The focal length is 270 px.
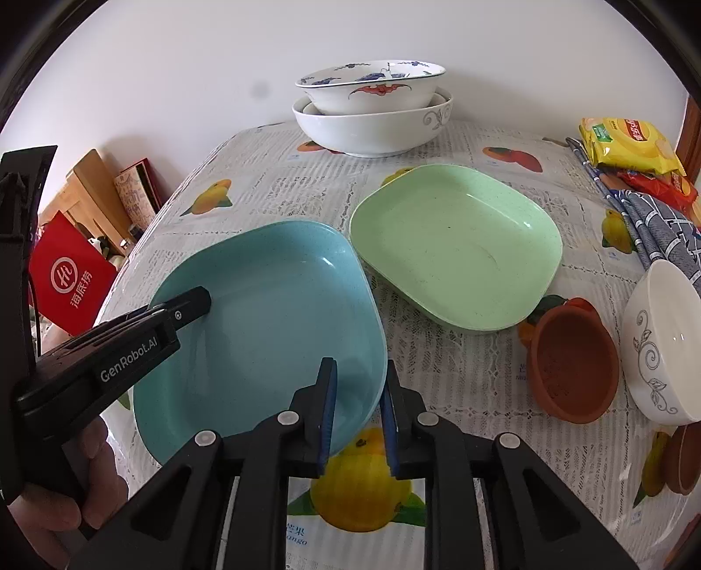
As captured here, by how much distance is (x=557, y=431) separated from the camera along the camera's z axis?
118 mm

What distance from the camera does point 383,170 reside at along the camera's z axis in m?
0.260

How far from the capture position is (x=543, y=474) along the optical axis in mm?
47

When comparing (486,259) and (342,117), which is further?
(342,117)

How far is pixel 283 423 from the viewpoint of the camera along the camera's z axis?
0.073 m

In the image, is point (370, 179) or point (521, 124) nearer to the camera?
point (370, 179)

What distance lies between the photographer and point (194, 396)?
0.449ft

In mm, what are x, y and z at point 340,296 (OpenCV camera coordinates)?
(-9, -2, 153)

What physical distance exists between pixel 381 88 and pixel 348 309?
0.216 metres

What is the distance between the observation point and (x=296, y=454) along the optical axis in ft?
0.216

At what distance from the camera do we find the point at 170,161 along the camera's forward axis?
0.489 meters

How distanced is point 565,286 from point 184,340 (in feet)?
0.927

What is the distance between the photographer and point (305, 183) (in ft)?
0.893

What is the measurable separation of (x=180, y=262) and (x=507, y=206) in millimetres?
320

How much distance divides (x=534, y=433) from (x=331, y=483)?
123mm

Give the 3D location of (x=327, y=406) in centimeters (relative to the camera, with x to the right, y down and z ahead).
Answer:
(-0.9, 3.6, 8.6)

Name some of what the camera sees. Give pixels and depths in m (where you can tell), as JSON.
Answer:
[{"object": "white bowl", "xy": [666, 338]}, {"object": "red bag", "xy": [70, 276]}, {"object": "green plate", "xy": [456, 250], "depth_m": 0.198}, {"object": "brown clay bowl", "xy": [574, 360], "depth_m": 0.126}]

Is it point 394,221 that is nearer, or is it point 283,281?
point 283,281
